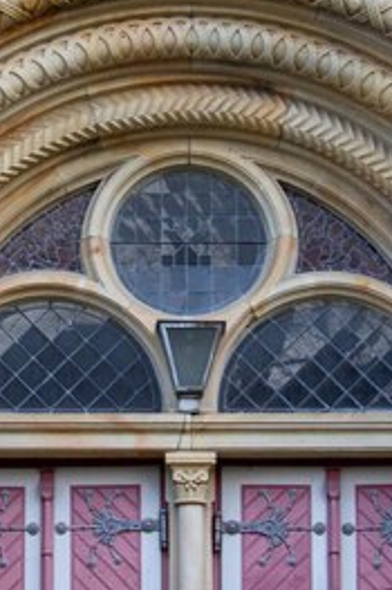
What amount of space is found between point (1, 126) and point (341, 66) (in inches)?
58.8

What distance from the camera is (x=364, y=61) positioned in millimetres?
15061

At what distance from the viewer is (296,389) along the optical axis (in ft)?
50.2

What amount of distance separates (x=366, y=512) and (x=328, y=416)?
0.46 m

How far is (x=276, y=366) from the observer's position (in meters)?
15.3

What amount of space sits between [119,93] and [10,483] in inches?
69.2

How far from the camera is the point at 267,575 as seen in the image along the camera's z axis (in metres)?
15.2

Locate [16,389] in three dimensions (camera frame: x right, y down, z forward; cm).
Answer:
(-78, 41, 1530)

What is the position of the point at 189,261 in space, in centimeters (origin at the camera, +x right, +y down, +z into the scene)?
(-3, -15, 1543)

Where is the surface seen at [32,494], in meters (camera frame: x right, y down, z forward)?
(-0.71, 0.86, 15.26)

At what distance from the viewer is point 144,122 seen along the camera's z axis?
15311mm

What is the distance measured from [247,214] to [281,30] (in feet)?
2.93

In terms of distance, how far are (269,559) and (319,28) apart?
2.30 m

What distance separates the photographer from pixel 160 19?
15076mm

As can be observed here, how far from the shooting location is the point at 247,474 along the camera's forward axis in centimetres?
1530

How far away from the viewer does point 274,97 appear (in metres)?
15.3

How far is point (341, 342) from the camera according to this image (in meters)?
15.4

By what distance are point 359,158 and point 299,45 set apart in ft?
1.84
